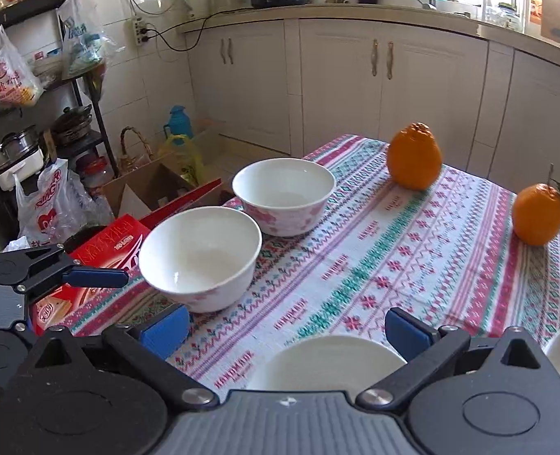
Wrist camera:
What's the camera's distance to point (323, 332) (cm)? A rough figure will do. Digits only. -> 25
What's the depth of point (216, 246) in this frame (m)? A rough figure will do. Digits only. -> 0.30
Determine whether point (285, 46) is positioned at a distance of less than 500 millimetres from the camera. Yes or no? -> No.
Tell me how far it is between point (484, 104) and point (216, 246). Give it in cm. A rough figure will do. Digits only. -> 96
